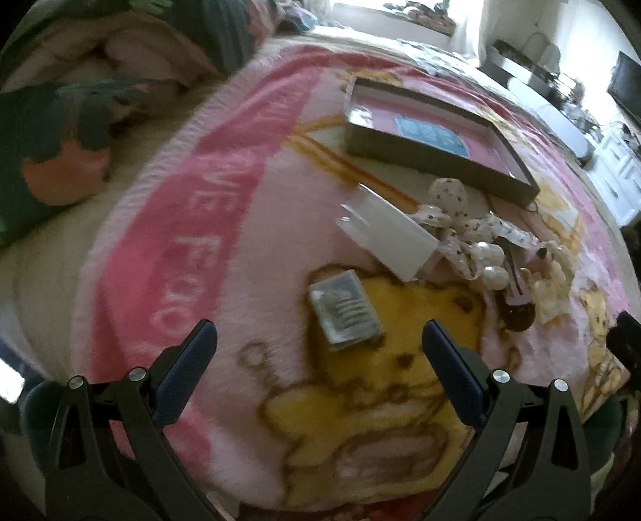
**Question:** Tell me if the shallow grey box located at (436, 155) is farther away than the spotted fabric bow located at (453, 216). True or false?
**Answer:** True.

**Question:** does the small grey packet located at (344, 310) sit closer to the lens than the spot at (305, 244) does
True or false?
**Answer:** True.

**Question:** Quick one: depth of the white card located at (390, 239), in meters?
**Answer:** Roughly 0.185 meters.

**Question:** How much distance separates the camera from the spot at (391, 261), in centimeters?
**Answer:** 18.4 centimeters from the camera.

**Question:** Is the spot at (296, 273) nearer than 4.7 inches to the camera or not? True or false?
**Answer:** False.

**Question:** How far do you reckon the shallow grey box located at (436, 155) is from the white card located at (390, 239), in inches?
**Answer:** The distance is about 6.0 inches.

